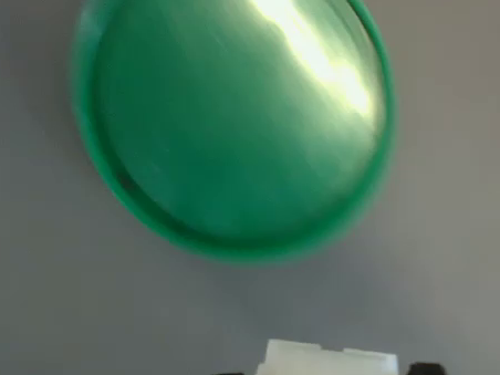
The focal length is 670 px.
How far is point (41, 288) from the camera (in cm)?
20.9
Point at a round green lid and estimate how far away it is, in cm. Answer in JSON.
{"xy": [232, 95], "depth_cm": 18.5}
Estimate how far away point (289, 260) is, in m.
0.205
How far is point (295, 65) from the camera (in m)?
0.182
